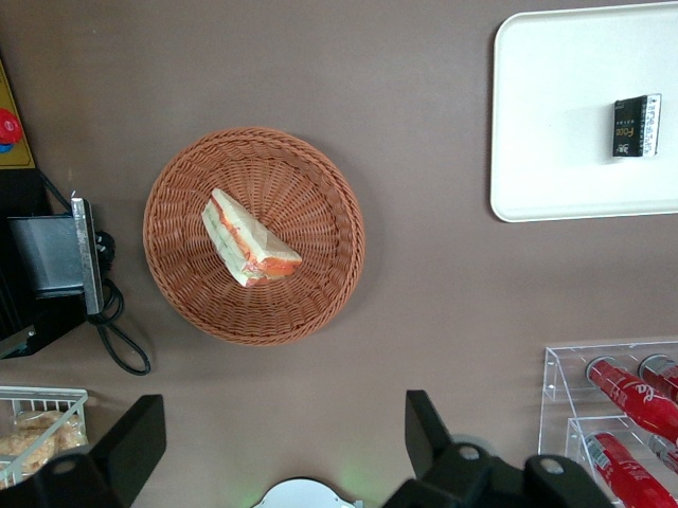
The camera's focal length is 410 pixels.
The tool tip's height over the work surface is 0.44 metres.
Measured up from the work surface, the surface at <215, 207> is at 0.05 metres.
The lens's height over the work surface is 0.58 metres.
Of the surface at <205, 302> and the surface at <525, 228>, the surface at <205, 302> is higher.
